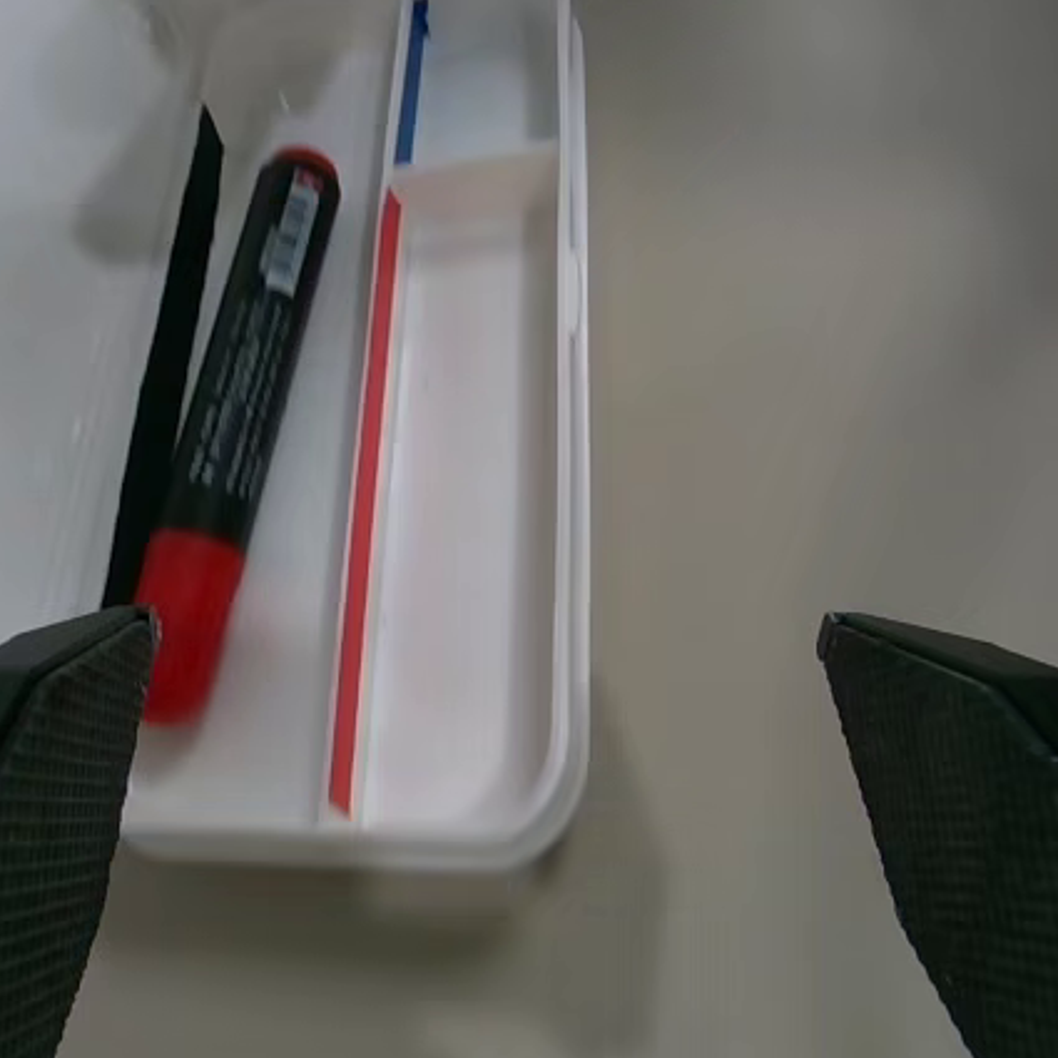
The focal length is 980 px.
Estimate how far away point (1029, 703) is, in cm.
7.1
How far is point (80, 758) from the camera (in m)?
0.080
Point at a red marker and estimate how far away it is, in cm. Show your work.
Position in the image: (197, 543)
Edges: (184, 423), (273, 446)
Apparent size = sqrt((273 - 184)**2 + (446 - 423)**2) = 92 px
Actual size ~ 1.5 cm
Depth = focal length * actual size / apparent size = 980 * 1.5 / 92 = 16.0 cm
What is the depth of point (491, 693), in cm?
15.3
